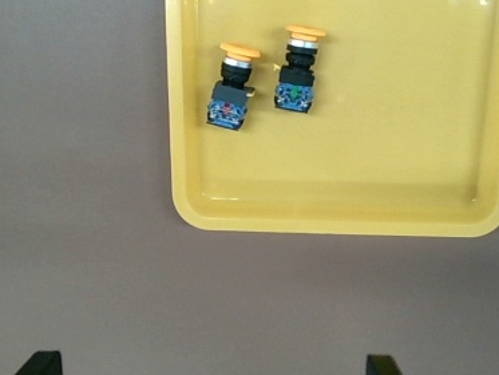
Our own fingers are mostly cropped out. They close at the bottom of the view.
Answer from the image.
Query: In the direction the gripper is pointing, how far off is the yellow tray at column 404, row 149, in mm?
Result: 366 millimeters.
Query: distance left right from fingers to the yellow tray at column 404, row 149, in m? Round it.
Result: 0.17 meters to the right.
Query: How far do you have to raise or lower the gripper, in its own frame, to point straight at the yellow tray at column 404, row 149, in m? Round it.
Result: 0.05 meters up.
